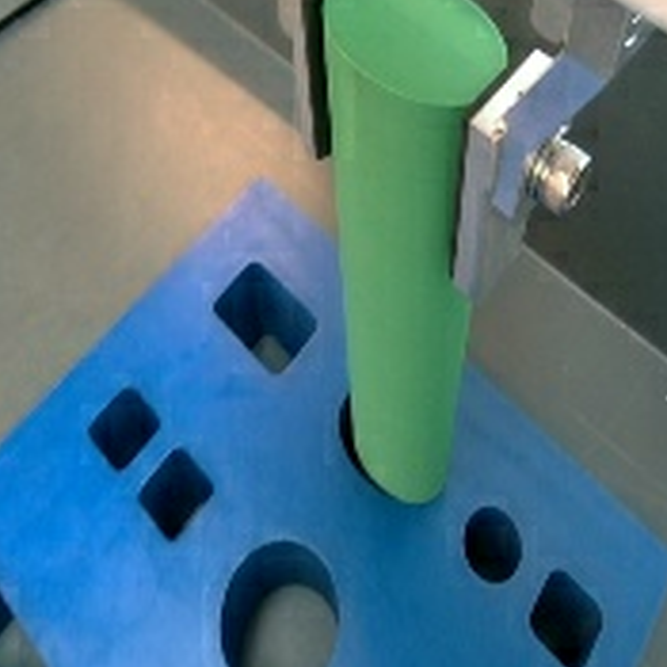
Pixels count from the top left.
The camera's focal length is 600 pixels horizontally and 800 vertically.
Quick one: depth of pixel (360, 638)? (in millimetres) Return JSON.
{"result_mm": 217}
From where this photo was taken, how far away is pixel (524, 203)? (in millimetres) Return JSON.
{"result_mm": 111}
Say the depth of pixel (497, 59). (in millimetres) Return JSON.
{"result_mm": 112}
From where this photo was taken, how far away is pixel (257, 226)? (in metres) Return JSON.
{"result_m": 0.294}
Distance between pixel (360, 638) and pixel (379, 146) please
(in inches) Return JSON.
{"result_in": 5.9}
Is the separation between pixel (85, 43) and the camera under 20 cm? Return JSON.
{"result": false}
